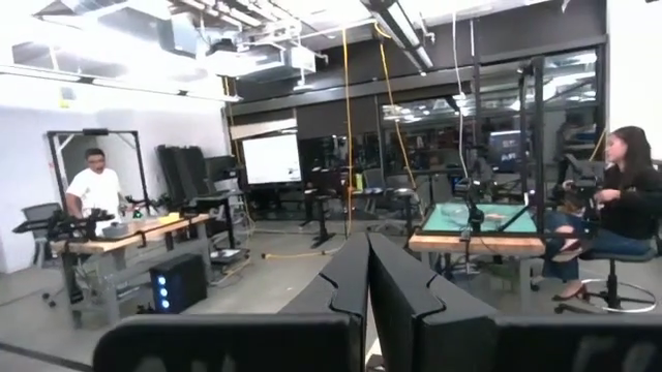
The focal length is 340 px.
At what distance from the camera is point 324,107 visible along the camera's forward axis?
5.242m

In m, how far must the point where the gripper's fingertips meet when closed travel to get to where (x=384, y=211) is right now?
5.034

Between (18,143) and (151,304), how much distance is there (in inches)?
96.64

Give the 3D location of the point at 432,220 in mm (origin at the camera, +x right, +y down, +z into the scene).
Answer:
(718, 229, 2445)

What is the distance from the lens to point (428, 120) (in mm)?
4801

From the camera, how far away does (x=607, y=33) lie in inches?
159.24

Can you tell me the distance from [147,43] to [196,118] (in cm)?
200.5

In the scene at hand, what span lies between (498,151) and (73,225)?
3835mm

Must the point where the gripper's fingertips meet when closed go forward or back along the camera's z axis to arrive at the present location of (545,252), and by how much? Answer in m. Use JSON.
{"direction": "forward", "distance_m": 1.856}

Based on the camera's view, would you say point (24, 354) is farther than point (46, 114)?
No

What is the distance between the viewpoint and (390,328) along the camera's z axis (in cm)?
7.7

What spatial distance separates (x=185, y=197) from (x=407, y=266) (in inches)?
148.98

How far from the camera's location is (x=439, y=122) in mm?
4755

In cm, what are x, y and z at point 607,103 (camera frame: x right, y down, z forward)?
(338.4, -106.0, 410.6)

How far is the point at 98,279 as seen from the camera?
9.428 feet

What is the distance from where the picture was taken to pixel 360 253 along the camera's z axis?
8.8 cm

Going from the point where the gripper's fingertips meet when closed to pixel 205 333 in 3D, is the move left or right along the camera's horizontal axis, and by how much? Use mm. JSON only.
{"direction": "left", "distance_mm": 24}

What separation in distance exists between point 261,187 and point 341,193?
1.991 metres

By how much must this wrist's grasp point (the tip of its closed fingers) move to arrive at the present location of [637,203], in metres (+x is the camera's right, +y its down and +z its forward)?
(1.824, 0.064, 1.896)

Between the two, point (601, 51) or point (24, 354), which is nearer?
point (24, 354)

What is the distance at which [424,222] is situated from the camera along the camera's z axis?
2.449 metres

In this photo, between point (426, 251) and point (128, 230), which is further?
point (128, 230)

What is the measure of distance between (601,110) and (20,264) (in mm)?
7571

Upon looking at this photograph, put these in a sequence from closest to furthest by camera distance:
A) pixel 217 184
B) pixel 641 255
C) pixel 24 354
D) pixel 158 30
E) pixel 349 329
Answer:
1. pixel 349 329
2. pixel 641 255
3. pixel 24 354
4. pixel 158 30
5. pixel 217 184

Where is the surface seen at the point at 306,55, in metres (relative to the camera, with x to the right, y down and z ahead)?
(-0.408, -1.968, 4.907)

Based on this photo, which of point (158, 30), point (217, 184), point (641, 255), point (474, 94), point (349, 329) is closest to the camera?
point (349, 329)

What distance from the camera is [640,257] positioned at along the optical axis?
6.508 ft
